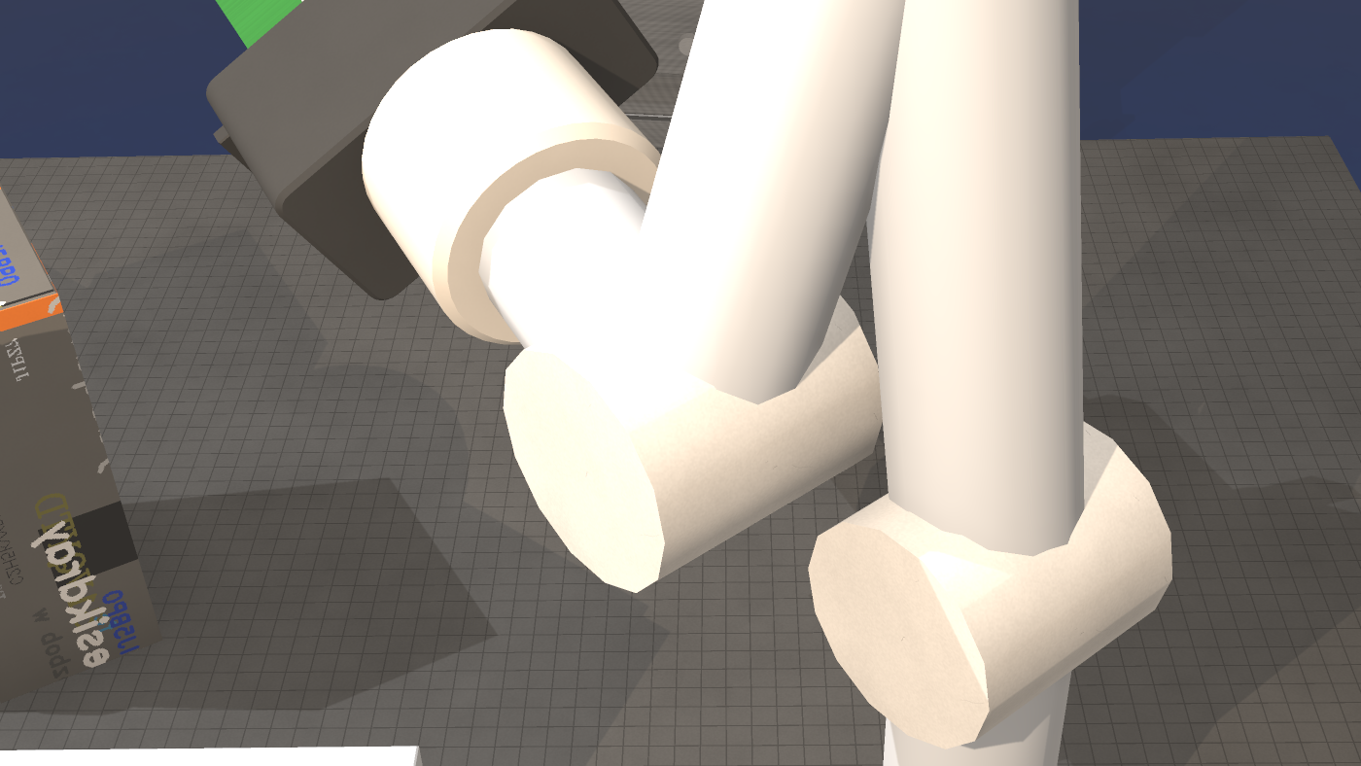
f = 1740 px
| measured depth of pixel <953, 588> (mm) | 392 |
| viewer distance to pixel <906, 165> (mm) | 357 |
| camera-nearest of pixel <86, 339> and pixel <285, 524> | pixel <285, 524> |
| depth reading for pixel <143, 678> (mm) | 631 |
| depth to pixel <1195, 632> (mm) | 634 |
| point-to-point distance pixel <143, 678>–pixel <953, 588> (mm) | 356 |
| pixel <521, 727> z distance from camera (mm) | 608 |
